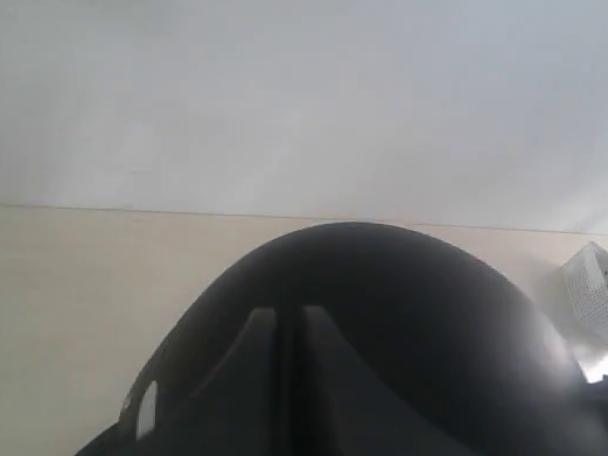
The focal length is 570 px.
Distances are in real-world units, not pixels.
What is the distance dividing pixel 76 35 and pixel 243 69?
0.541ft

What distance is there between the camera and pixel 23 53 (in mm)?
483

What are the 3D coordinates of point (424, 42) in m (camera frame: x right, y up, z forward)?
(0.135, 0.209, 0.650)

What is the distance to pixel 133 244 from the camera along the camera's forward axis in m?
0.712

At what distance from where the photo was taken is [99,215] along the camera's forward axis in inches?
28.11

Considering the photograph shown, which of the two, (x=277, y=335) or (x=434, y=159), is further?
(x=434, y=159)

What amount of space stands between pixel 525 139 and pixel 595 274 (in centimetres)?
43.6

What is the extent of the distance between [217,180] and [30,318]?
27.6 centimetres

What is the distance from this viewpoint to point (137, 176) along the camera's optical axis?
2.203 ft

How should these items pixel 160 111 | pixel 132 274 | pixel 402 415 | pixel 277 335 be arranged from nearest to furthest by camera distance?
pixel 402 415 → pixel 277 335 → pixel 160 111 → pixel 132 274

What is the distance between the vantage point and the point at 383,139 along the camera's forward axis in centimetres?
79.4

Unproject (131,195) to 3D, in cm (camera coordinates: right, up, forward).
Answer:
(-21.0, 4.0, 69.7)

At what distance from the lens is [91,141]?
0.595 meters

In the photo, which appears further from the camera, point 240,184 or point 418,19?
point 240,184

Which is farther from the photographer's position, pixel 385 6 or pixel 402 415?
pixel 385 6

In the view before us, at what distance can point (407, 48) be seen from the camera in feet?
2.133

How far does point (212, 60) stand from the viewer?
1.853 ft

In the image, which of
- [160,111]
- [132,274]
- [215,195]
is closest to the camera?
[160,111]

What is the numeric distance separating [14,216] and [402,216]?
62.4cm

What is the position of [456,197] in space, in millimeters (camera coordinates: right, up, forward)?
(276, 55, 1042)

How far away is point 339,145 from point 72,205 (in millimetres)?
342

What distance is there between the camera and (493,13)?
64.8 cm

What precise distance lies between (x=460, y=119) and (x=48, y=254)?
1.858ft
